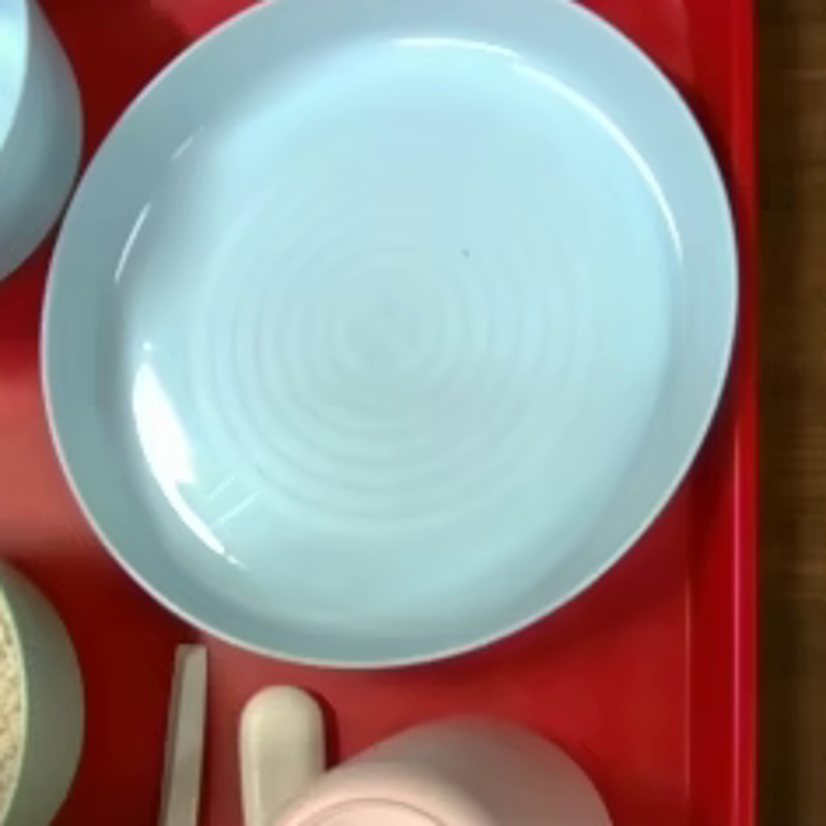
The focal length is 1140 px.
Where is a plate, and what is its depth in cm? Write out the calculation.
Location: (390, 309)
Edges: (135, 571), (645, 61)
Apparent size = sqrt((645 - 135)^2 + (571 - 61)^2) = 721 px
Real size: about 18.6 cm
Distance from the camera = focal length * real size / apparent size = 1140 * 18.6 / 721 = 29.4 cm
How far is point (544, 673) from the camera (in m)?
0.292
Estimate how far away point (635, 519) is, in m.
0.274
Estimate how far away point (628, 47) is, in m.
0.285
